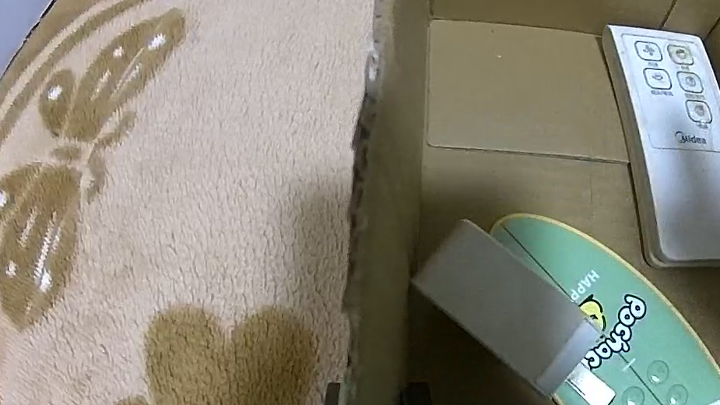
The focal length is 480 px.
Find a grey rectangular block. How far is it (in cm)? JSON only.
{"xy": [501, 304], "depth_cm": 12.2}
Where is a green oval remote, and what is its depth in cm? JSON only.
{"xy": [657, 390], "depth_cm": 14.5}
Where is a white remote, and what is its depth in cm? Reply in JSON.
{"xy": [679, 149], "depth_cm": 15.7}
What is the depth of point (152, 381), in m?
0.17
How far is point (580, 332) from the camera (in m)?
0.12
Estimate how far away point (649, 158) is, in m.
0.16
